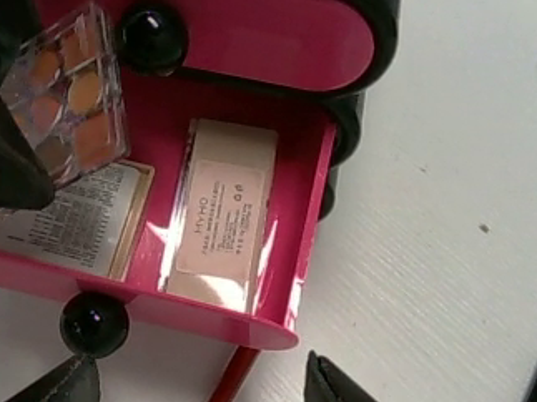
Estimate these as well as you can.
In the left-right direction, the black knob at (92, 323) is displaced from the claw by 5.3 centimeters to the left.
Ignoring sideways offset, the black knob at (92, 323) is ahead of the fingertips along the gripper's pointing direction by 8.6 centimeters.
